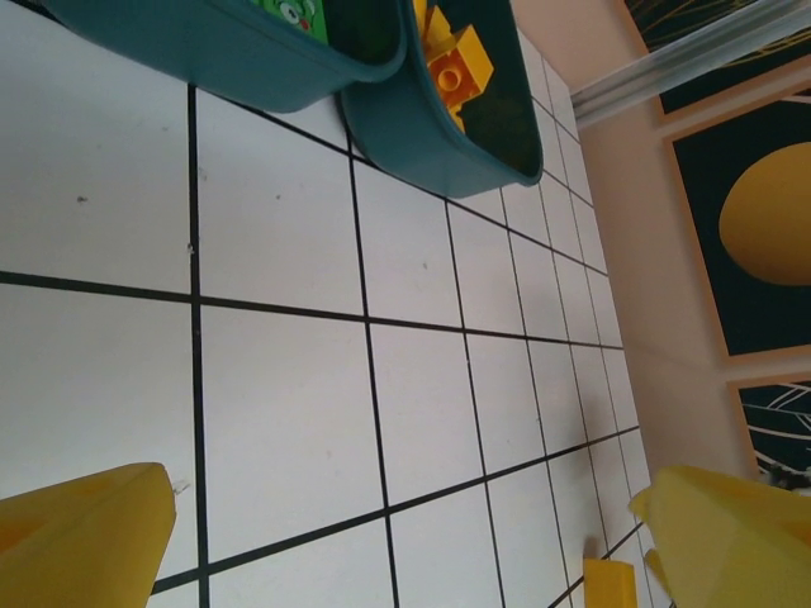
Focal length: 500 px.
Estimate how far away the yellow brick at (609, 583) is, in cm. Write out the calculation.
True size: about 4.0 cm
Endpoints: (584, 583), (635, 583)
Apparent size = 635 - 584 = 51 px
Distance from the camera = focal length * true size / apparent size = 500 * 4.0 / 51 = 39.2 cm
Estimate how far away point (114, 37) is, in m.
0.181
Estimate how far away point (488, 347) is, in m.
0.373
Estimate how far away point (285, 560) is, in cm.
20.3
